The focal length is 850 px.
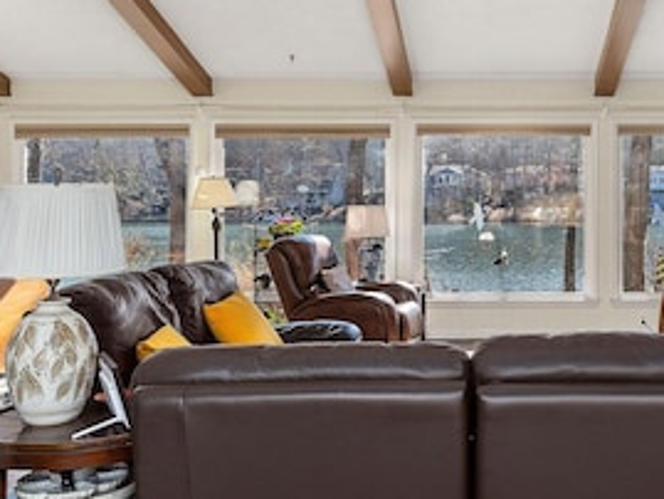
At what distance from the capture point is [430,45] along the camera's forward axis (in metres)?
6.78

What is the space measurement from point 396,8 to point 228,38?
1496mm

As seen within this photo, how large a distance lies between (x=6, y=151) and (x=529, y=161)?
4599 millimetres

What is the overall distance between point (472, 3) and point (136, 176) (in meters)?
3.54

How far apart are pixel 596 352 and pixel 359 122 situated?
233 inches

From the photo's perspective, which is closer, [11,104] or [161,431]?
[161,431]

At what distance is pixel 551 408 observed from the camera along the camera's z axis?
1.76 metres

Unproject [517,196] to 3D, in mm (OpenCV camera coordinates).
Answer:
(1662, -475, 7474)

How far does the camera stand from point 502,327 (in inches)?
289

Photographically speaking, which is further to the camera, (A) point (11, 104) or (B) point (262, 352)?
(A) point (11, 104)

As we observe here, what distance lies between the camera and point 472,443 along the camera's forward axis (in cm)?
183

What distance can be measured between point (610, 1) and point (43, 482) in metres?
4.86

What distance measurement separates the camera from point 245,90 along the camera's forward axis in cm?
771

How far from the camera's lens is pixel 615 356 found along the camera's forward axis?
177 centimetres

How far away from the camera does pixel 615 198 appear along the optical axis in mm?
7143

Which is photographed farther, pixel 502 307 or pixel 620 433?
pixel 502 307

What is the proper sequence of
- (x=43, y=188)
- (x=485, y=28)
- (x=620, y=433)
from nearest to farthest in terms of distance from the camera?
(x=620, y=433), (x=43, y=188), (x=485, y=28)

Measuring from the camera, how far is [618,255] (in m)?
7.18

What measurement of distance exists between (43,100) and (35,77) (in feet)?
0.65

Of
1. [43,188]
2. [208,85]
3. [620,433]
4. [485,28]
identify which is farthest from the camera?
[208,85]

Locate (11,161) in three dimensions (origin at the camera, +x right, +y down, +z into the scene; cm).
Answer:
(-272, -78, 819)

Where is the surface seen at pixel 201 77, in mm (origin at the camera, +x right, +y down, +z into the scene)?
(-1056, -1456, 7533)

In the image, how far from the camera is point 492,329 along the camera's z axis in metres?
7.39
